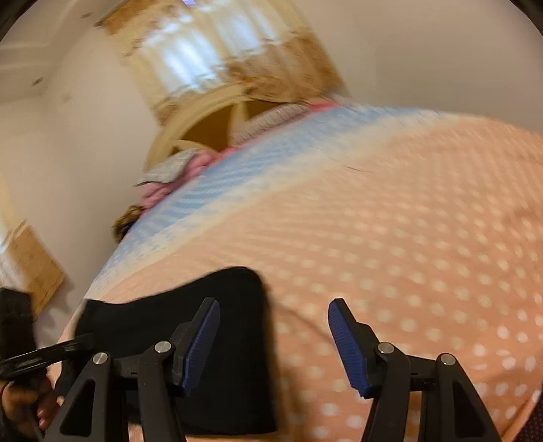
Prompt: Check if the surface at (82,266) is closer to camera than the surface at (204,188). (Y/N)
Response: N

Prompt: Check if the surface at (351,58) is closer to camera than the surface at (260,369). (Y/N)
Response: N

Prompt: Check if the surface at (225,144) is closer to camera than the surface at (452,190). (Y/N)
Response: N

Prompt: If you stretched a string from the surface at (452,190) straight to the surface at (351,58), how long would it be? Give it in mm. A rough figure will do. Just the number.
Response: 2008

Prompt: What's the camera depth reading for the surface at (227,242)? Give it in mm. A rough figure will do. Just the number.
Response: 329

